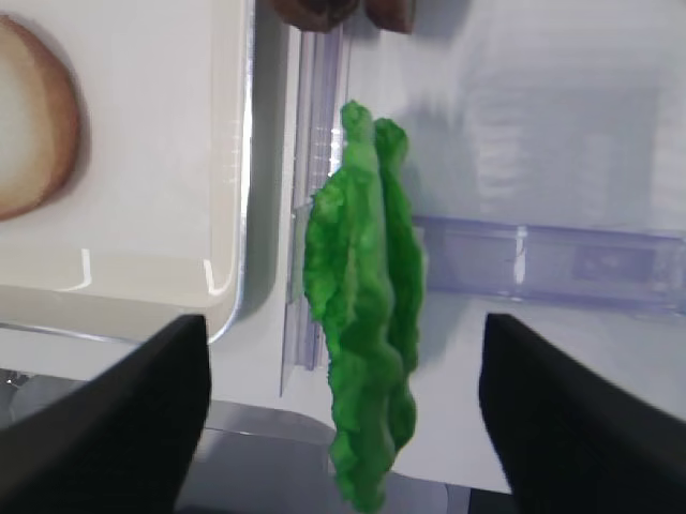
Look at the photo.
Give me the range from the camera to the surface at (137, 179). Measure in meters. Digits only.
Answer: 0.241
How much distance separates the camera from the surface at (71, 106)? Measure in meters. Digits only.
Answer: 0.231
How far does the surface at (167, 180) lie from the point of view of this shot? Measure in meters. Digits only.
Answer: 0.240
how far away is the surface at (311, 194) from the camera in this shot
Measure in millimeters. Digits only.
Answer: 234
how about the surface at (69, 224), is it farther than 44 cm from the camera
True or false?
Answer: False.
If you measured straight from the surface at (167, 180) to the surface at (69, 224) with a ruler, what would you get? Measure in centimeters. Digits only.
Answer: 5.5
